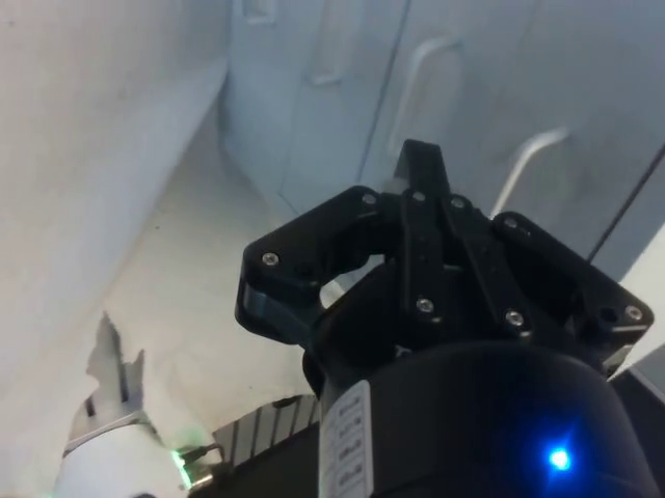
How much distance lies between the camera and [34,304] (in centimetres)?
55.5

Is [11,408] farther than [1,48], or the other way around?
[11,408]

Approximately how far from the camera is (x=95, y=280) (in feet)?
1.87

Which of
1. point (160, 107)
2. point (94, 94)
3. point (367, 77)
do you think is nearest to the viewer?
point (367, 77)

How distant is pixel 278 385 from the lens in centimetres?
95.4

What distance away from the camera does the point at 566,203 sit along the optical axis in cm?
28.3

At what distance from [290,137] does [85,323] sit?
287 mm

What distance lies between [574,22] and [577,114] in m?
0.04

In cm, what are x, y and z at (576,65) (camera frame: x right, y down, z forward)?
(9.8, -7.9, 25.9)

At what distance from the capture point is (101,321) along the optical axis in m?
0.62

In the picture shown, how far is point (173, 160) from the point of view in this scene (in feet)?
1.69

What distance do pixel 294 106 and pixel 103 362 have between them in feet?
1.26

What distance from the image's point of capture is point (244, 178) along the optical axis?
0.60 metres

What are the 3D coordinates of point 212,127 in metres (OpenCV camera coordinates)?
(-0.103, -0.113, 0.535)

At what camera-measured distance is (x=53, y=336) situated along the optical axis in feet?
1.95

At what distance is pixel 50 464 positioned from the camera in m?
0.70

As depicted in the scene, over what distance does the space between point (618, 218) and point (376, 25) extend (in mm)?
169

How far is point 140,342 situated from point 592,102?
21.23 inches

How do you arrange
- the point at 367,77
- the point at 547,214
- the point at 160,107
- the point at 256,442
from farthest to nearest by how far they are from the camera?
the point at 256,442, the point at 160,107, the point at 367,77, the point at 547,214

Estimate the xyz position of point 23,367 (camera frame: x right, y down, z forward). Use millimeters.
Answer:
(-293, 101, 599)

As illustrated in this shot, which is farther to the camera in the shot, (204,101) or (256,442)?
(256,442)

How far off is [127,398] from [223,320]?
14.6cm

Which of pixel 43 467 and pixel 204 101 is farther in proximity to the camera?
pixel 43 467
